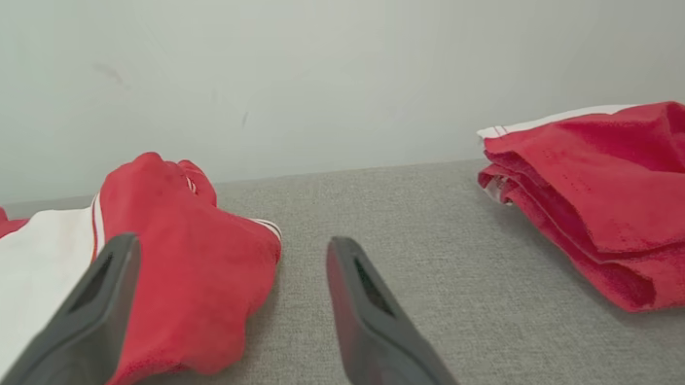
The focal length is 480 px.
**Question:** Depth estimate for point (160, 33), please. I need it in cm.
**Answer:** It's about 52.1 cm away.

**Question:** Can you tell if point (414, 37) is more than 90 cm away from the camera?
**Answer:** no

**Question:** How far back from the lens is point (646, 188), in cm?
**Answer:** Depth: 25.9 cm.

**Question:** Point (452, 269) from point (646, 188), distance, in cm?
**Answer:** 9.6 cm

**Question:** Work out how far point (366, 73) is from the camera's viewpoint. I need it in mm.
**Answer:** 564 mm from the camera.

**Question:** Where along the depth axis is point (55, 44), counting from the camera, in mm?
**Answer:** Roughly 514 mm from the viewpoint.

